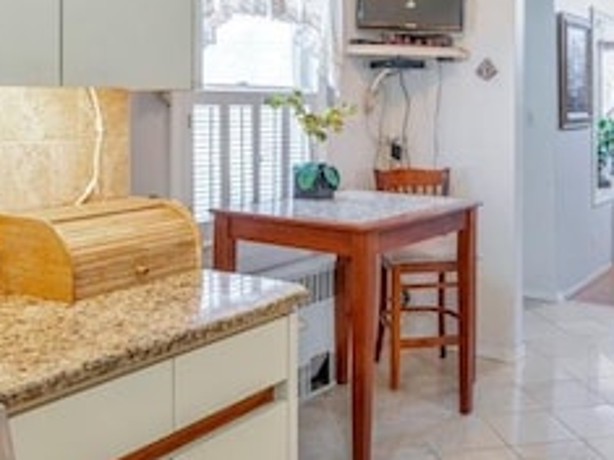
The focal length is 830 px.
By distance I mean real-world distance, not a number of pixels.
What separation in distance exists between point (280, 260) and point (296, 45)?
38.3 inches

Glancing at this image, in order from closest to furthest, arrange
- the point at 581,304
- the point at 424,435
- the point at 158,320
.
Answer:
the point at 158,320 < the point at 424,435 < the point at 581,304

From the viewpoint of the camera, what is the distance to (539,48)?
5431 mm

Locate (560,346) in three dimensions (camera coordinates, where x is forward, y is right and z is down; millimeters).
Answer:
(4614, 1440, 648)

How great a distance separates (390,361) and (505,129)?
1322 millimetres

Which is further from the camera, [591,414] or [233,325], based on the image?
[591,414]

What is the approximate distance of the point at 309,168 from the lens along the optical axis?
3593mm

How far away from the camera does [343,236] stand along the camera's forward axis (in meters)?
2.91

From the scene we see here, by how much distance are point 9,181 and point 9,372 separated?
75 cm

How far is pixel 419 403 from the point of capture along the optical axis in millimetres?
3781

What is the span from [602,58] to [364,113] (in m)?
3.32

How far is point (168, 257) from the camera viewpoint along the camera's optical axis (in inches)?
80.1

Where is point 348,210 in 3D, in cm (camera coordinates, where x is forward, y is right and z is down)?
(323, 17, -8)

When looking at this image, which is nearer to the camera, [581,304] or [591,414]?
[591,414]

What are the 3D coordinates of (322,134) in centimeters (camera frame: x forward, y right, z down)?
(359, 8, -42)

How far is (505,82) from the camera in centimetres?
417

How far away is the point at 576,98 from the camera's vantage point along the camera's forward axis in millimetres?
5756

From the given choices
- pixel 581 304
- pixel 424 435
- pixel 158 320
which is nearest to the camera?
pixel 158 320

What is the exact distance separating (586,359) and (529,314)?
93 cm

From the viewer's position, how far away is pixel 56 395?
1395 mm

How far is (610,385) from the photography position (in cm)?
396

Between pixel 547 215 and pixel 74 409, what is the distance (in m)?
4.58
